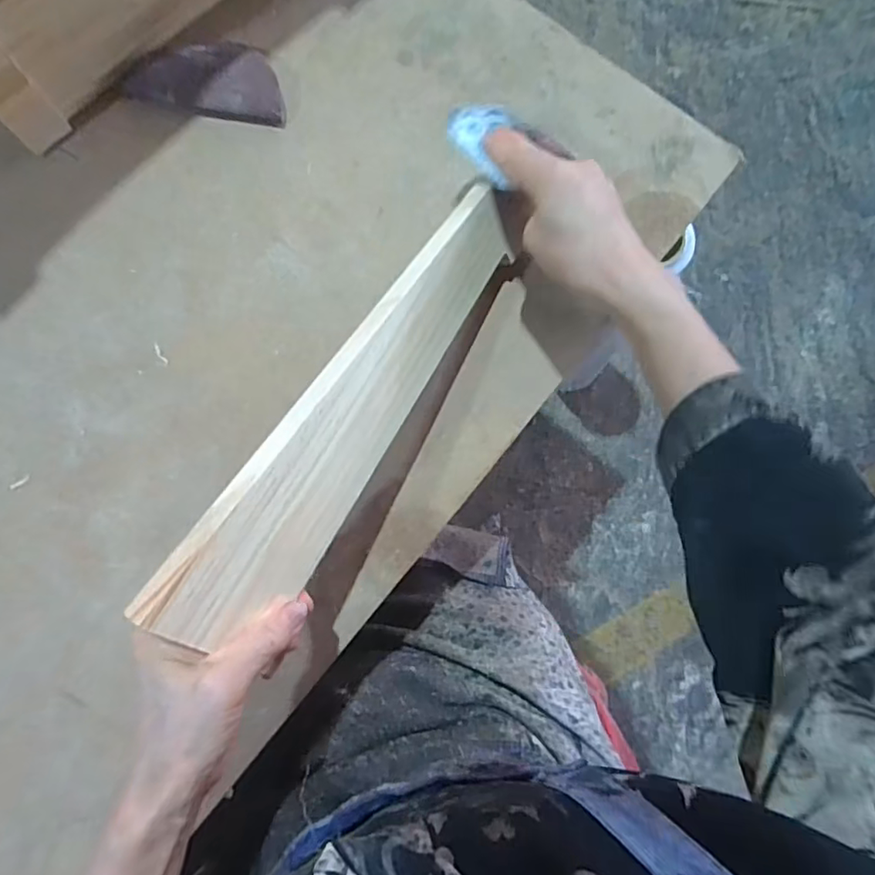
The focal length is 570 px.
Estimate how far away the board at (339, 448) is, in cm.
31.6
